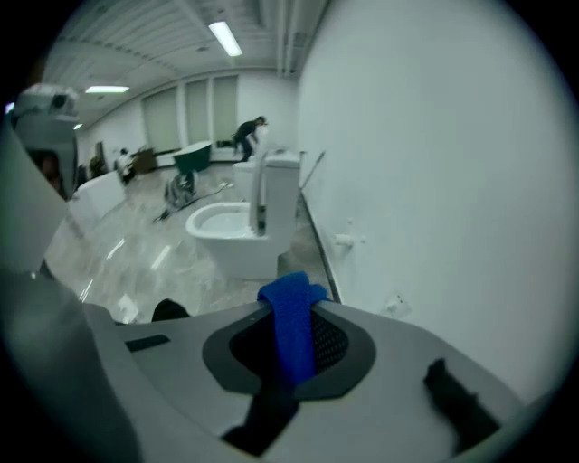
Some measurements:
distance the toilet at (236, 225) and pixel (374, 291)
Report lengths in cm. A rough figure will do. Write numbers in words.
eighty-one centimetres
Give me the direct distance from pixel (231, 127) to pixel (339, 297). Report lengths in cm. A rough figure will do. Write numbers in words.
four hundred sixty-two centimetres
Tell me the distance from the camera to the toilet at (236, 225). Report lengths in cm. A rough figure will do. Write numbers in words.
eighty-two centimetres
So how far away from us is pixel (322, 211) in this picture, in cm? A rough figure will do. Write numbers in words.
one hundred thirteen centimetres
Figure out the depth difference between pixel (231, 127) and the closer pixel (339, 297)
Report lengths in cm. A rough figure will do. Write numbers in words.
two hundred forty-one centimetres
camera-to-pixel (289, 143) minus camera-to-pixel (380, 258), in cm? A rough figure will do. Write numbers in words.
two hundred ninety-six centimetres
